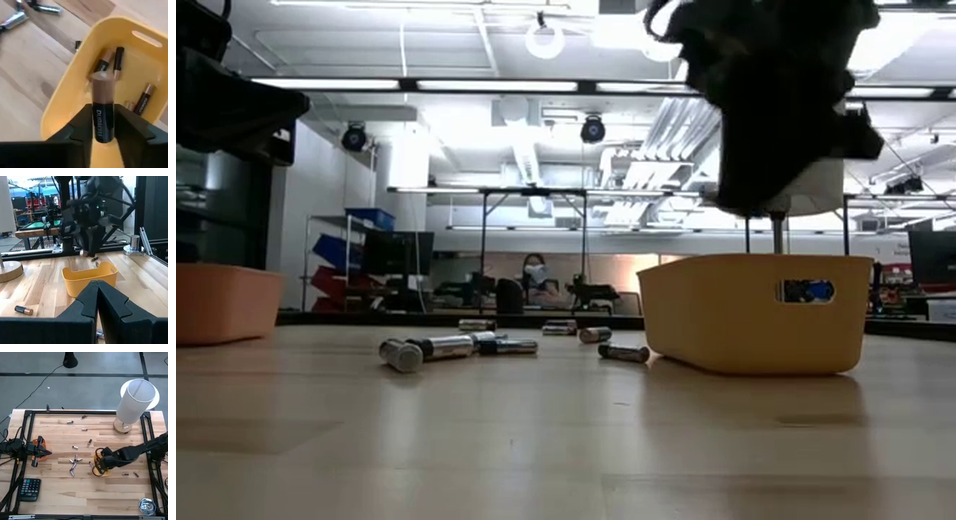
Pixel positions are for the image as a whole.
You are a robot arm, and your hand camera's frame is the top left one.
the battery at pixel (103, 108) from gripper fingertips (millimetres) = 24
